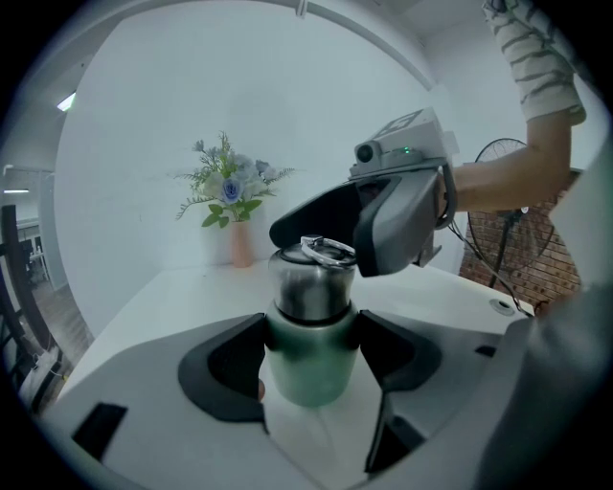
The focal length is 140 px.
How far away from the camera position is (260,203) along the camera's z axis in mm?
317

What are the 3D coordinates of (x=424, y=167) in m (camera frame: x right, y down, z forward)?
(0.081, -0.054, 0.077)

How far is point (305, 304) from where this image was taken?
0.083 m

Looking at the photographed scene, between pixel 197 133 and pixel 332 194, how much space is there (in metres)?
0.464

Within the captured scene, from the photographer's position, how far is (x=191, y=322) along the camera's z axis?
175 mm

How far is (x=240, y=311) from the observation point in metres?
0.223

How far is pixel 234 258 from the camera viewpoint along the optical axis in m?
0.382

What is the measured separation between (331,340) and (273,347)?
0.046 meters

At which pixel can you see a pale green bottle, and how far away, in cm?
(311, 368), 8.6 cm

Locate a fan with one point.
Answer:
(498, 150)

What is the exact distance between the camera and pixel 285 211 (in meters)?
0.449

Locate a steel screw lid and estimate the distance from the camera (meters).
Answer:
[309, 280], 0.079 meters

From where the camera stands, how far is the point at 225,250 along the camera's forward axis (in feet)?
1.291

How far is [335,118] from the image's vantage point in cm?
44.1

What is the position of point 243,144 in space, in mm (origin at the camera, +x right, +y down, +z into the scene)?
(-189, -290, 354)

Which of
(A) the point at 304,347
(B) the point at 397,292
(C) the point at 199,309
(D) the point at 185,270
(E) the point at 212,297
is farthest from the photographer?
(D) the point at 185,270

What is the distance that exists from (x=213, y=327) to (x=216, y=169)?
31.4 cm

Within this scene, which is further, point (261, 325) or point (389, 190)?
point (261, 325)

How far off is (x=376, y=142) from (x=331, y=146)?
1.420 feet

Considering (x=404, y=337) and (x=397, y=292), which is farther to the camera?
(x=397, y=292)
